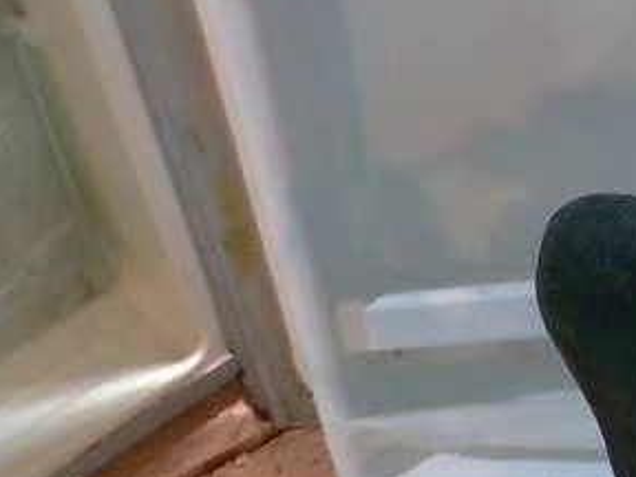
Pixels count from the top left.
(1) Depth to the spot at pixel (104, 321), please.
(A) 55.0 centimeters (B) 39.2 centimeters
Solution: A
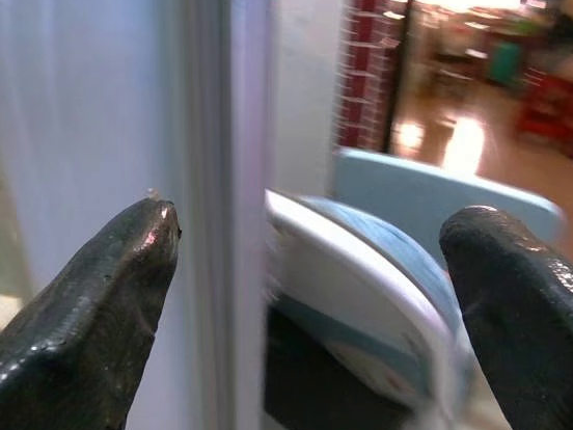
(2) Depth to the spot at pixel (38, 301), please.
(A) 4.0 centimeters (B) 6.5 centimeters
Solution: B
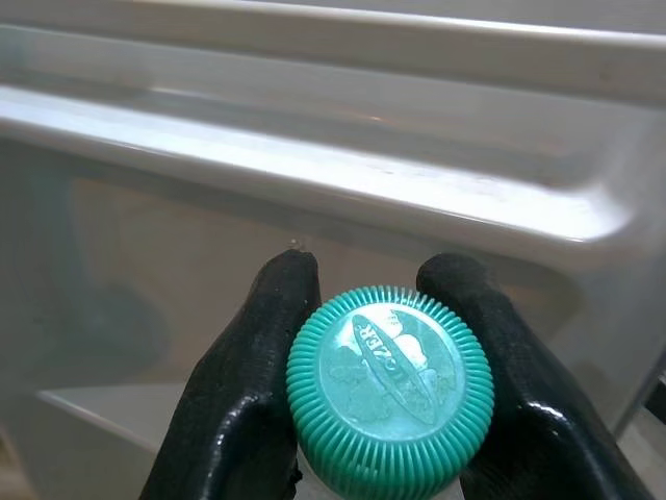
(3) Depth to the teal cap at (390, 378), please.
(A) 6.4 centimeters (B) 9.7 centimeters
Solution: A
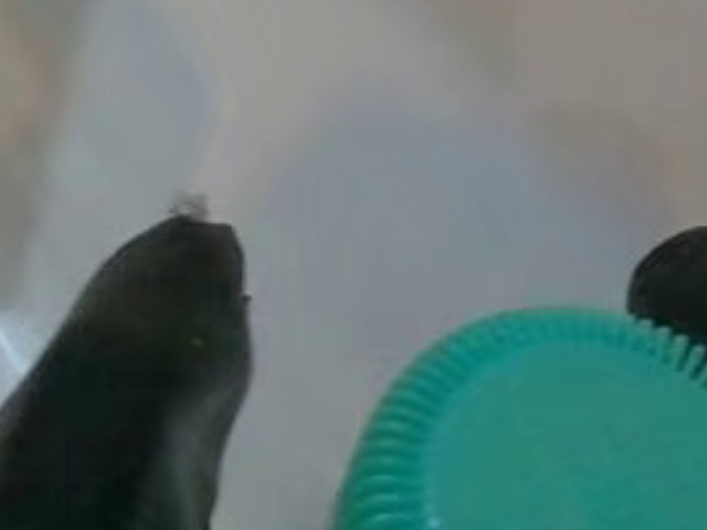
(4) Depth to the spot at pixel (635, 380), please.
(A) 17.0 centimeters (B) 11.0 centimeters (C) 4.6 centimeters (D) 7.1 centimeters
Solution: D
